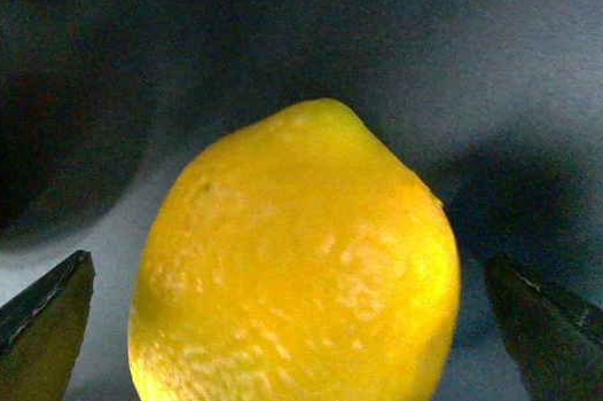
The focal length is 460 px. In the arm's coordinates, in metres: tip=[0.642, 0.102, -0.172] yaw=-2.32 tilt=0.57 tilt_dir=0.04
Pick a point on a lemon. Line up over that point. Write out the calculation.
Lemon: pixel (296, 299)
Going straight down, the gripper lands at: (284, 269)
Offset right in the image ~ 0.009 m
Offset up in the image ~ 0.005 m, after correcting for the viewing angle (in raw pixels, the point is below the landing spot)
Image right, in the arm's axes = (cos(yaw), sin(yaw)) = (cos(-2.32), sin(-2.32)) = (-0.681, -0.732)
Image up, in the arm's axes = (-sin(yaw), cos(yaw)) = (0.732, -0.681)
Move = offset right * image right + offset up * image up = 0.009 * (-0.681, -0.732) + 0.005 * (0.732, -0.681) = (-0.002, -0.010) m
New position = tip + move = (0.642, 0.102) + (-0.002, -0.010) = (0.640, 0.092) m
Distance to move = sqrt((-0.002)**2 + (-0.010)**2) = 0.010 m
Lined up before the move (within 0.02 m)? 0.010 < 0.02, so yes
